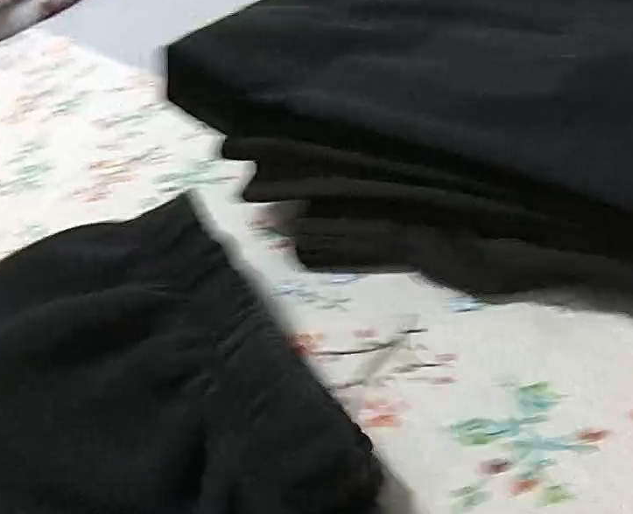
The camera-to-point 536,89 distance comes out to 23.3 cm.
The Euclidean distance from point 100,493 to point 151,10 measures 56.5 cm.
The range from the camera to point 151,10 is 60.5 cm.
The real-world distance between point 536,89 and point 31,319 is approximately 19.3 cm.
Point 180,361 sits 16.2 cm from the camera.
